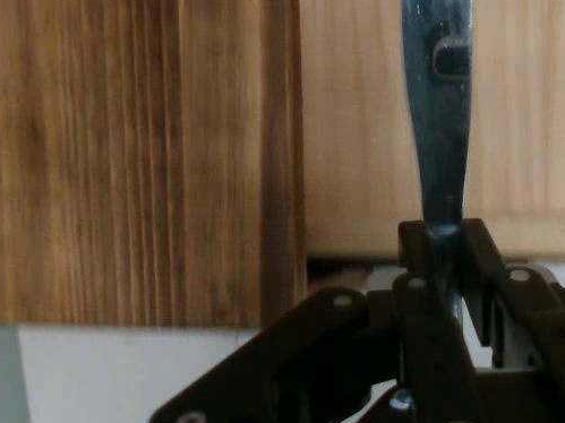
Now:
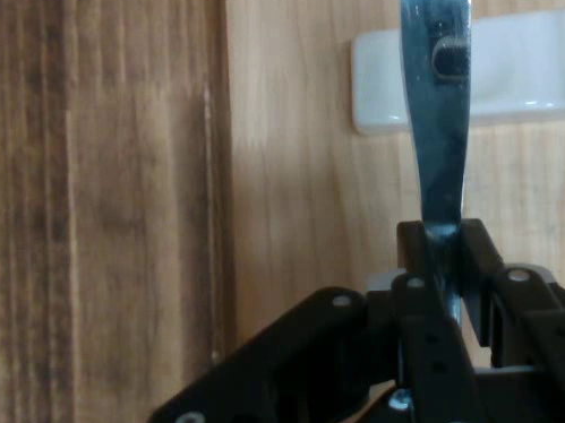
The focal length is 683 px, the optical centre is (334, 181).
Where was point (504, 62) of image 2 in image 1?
out of view
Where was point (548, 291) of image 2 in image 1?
on the gripper
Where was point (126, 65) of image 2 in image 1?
out of view
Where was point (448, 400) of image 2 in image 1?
on the gripper
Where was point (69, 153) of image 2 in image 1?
out of view
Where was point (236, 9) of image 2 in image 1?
out of view
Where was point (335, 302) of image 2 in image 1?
on the gripper
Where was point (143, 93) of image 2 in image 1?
out of view
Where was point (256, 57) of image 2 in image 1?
out of view
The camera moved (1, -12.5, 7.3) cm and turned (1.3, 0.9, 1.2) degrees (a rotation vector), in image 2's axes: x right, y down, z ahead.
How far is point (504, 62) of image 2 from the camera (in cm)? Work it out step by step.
Match in image 1: out of view, so can't triangulate
Depth by eye ~ 28.0 cm
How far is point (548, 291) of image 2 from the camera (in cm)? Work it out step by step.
Match in image 1: it moves with the camera, so can't triangulate
Depth by eye ~ 14.4 cm
